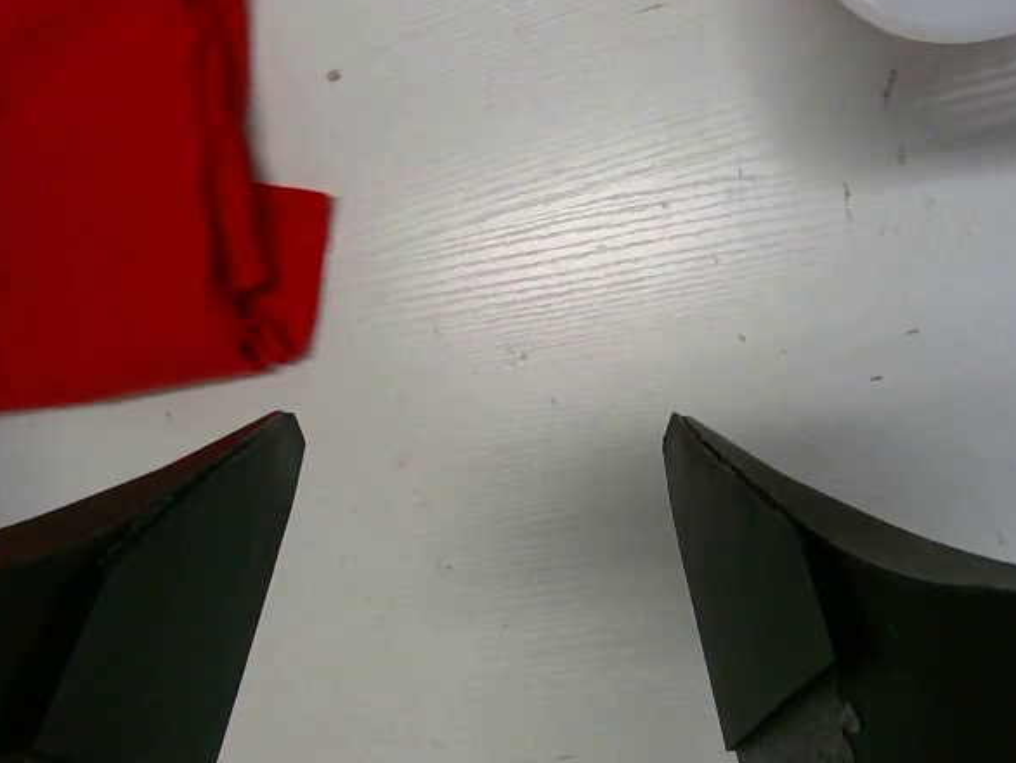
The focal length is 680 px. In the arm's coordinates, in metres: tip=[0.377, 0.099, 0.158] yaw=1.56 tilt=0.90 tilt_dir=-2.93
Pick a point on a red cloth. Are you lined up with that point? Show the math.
Red cloth: pixel (130, 264)
Going straight down, the gripper lands at: (588, 391)
Error right in the image ≈ -0.230 m
Error up in the image ≈ 0.060 m
Image right, in the arm's axes = (cos(yaw), sin(yaw)) = (cos(1.56), sin(1.56)) = (0.011, 1.000)
Image up, in the arm's axes = (-sin(yaw), cos(yaw)) = (-1.000, 0.011)
Move = error right * image right + error up * image up = -0.230 * (0.011, 1.000) + 0.060 * (-1.000, 0.011) = (-0.063, -0.229) m
New position = tip + move = (0.377, 0.099) + (-0.063, -0.229) = (0.314, -0.130) m
Length of the move = sqrt((-0.063)^2 + (-0.229)^2) = 0.238 m
Lined up (within 0.02 m)? 0.238 >= 0.02, so no
